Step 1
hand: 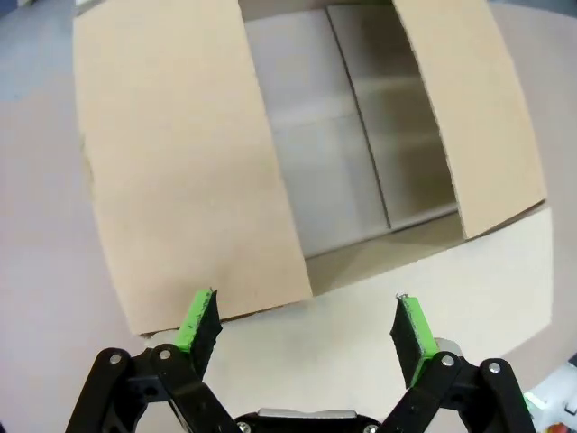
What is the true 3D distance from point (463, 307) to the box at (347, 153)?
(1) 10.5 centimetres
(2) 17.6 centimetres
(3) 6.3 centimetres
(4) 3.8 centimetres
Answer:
(2)
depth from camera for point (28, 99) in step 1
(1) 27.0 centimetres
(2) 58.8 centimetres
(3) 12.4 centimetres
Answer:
(1)
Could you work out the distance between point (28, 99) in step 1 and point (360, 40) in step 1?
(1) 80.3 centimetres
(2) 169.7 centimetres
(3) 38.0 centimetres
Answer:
(3)
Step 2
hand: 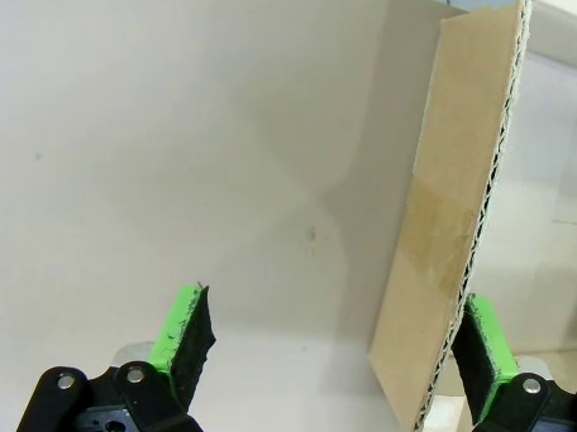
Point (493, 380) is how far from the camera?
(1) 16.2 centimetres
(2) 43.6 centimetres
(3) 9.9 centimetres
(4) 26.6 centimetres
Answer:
(3)
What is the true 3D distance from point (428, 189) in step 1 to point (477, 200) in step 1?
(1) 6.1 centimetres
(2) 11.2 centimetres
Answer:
(2)
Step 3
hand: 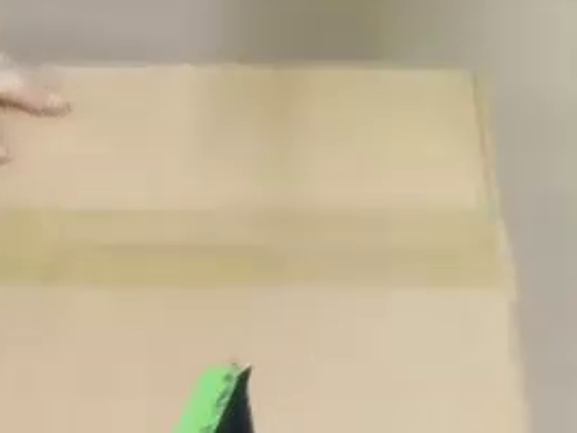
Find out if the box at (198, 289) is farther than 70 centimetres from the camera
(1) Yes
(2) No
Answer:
(2)
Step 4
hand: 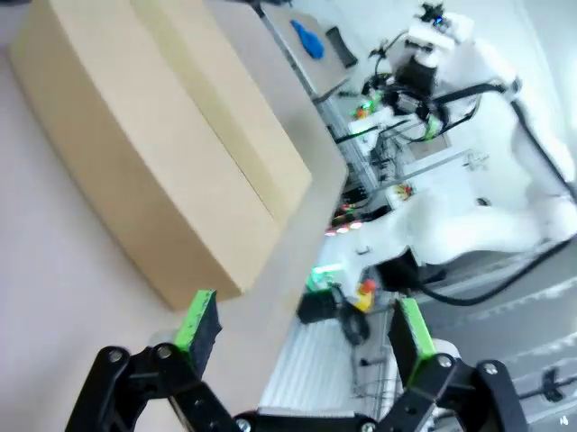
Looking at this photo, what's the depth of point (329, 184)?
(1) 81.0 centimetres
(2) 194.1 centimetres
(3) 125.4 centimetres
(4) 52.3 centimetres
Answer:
(1)
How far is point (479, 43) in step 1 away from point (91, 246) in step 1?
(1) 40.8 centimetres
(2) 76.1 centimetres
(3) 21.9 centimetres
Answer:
(1)
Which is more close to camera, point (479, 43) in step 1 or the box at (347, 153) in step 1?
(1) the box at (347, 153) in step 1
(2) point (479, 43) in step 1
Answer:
(2)
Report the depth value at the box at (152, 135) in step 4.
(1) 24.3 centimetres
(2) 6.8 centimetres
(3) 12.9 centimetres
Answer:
(1)
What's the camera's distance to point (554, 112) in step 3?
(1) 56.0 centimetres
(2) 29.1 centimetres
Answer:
(1)
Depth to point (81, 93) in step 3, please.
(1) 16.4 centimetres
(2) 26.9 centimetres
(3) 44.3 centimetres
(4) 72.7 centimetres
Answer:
(3)
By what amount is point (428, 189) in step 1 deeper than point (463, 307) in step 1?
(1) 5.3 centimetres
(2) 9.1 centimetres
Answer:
(2)
